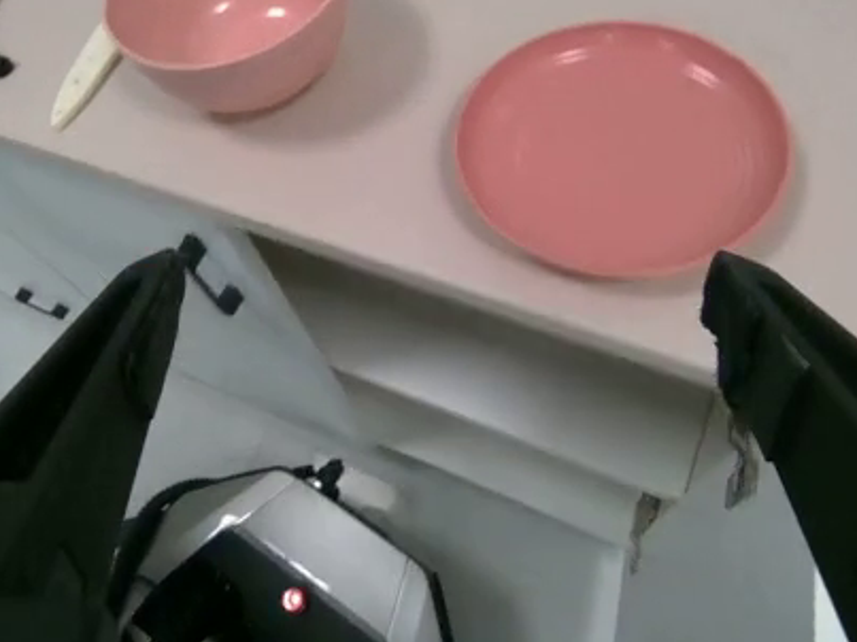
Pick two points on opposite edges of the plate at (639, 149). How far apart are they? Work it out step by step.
Actual size ~ 16.8 cm
Opposite edges: (456, 149), (790, 149)
Apparent size = 790 - 456 = 334 px
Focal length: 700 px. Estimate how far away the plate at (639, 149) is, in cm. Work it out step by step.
Depth = focal length * actual size / apparent size = 700 * 16.8 / 334 = 35.2 cm
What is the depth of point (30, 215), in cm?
71.5
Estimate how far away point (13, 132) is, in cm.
47.4
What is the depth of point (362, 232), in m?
0.39
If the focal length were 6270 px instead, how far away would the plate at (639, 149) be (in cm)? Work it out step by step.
Depth = focal length * actual size / apparent size = 6270 * 16.8 / 334 = 315.4 cm
